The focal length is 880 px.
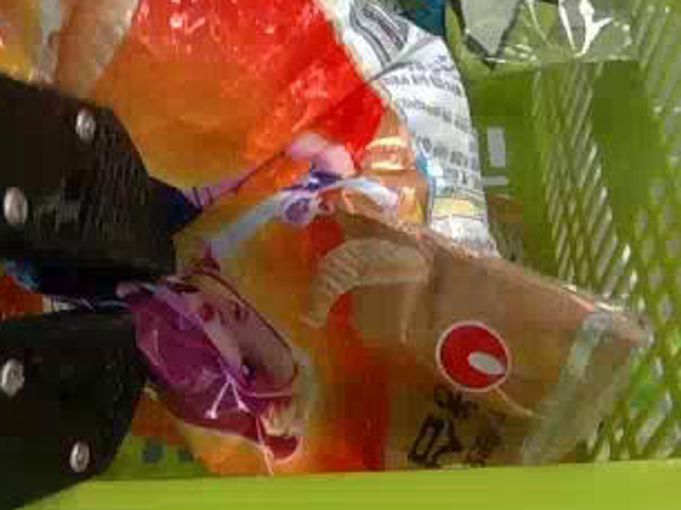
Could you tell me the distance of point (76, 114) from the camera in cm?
15.2

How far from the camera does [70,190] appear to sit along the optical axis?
14.9 cm

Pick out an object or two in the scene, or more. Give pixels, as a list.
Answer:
- orange snack bag (330,359)

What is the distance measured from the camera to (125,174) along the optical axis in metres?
0.166

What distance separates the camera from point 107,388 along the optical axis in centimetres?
15.6

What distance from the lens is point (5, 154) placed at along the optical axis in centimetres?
13.6

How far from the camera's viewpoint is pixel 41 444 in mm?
138
